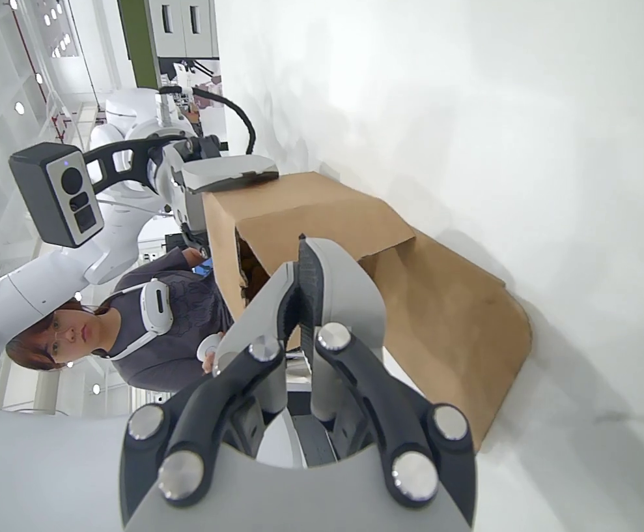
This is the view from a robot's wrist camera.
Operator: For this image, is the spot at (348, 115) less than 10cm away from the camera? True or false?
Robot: false
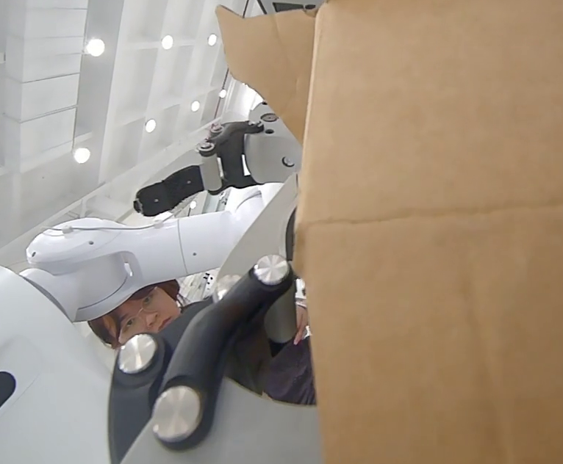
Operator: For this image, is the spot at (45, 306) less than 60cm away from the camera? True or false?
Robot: true
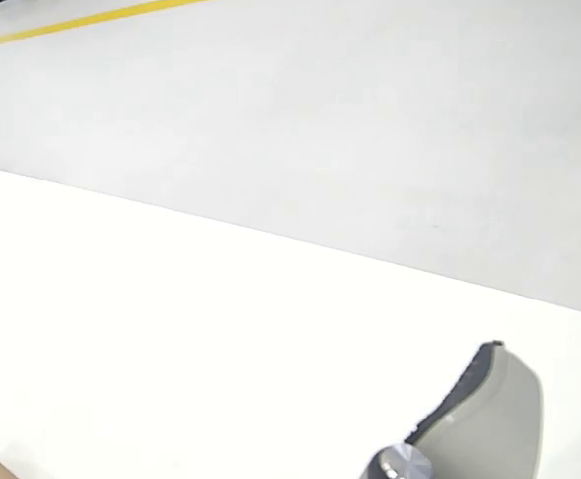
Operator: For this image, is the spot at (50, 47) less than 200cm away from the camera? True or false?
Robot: false
